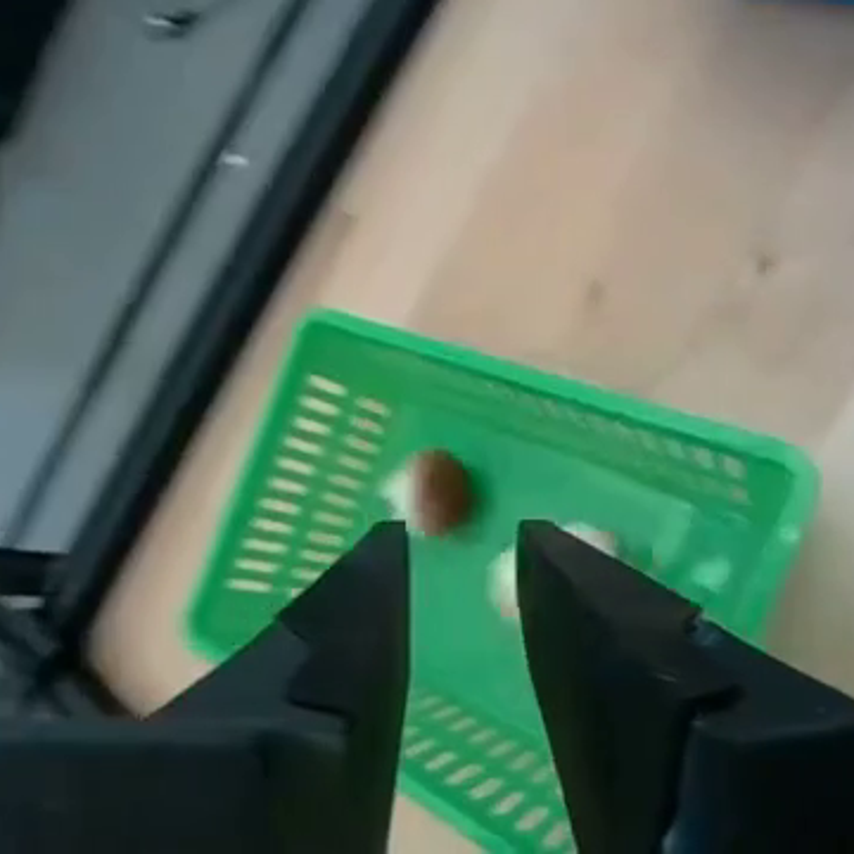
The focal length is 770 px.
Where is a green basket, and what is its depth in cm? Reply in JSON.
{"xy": [580, 454], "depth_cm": 24.1}
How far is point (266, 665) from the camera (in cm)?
6.5
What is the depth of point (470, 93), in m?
0.298
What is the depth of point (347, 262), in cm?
31.1
